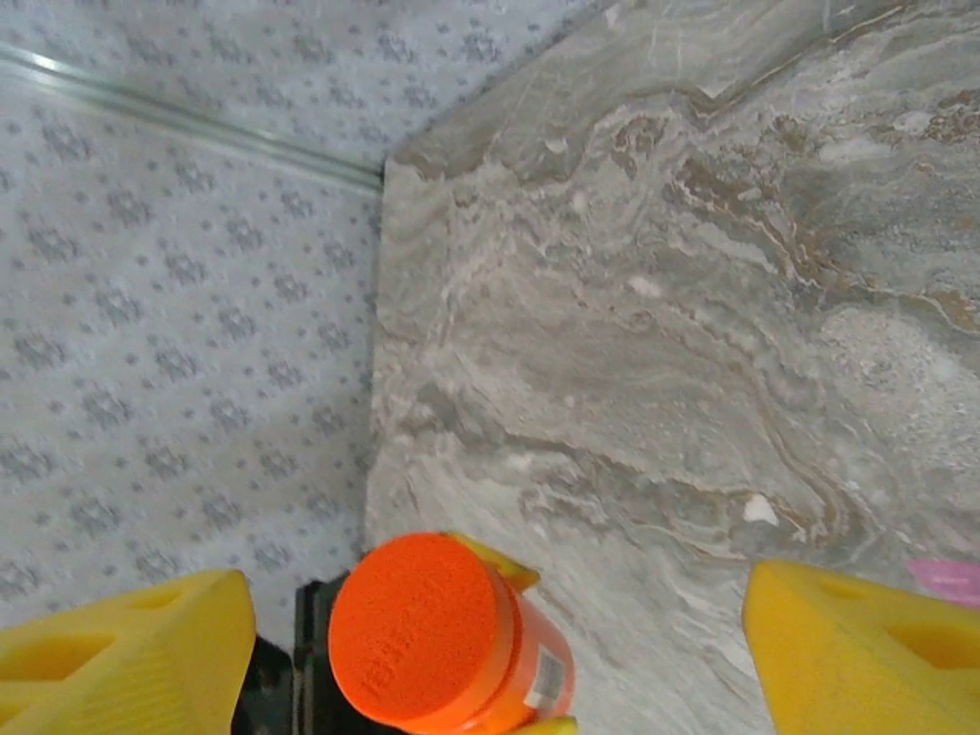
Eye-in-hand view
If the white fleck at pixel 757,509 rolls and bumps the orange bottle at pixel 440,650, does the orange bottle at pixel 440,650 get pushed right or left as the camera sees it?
left
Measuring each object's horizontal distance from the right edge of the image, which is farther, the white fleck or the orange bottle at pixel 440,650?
the orange bottle
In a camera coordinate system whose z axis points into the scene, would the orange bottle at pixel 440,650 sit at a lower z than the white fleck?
yes
